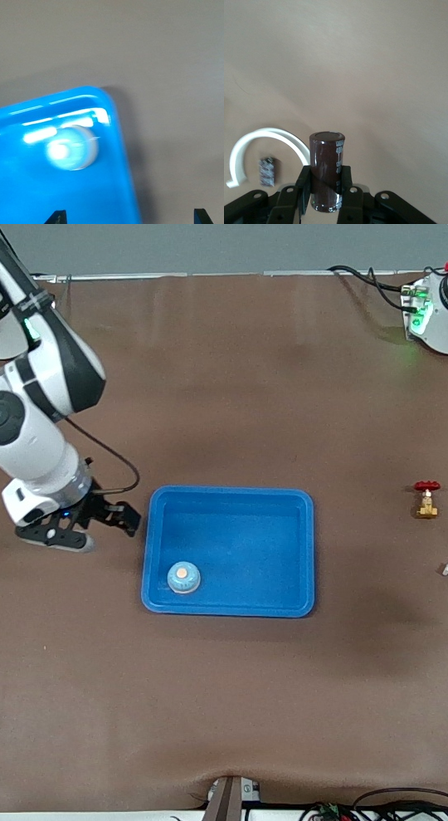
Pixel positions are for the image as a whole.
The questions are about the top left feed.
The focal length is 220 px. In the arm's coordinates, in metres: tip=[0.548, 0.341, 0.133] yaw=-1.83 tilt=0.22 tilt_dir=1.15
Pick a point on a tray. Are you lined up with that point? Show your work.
Tray: at (71, 147)
Where the gripper would land: (156, 171)
Error right in the picture ~ -0.102 m
Error up in the picture ~ 0.035 m
Picture right, in the arm's axes = (cos(yaw), sin(yaw)) = (cos(-1.83), sin(-1.83)) = (-0.256, -0.967)
Picture up, in the arm's axes = (-sin(yaw), cos(yaw)) = (0.967, -0.256)
Move = error right * picture right + error up * picture up = -0.102 * (-0.256, -0.967) + 0.035 * (0.967, -0.256) = (0.060, 0.090) m
Goal = tip + move = (0.548, 0.341) + (0.060, 0.090) = (0.608, 0.431) m
Length of the move = sqrt(0.060**2 + 0.090**2) = 0.108 m
Lined up (within 0.02 m)? 0.108 >= 0.02, so no
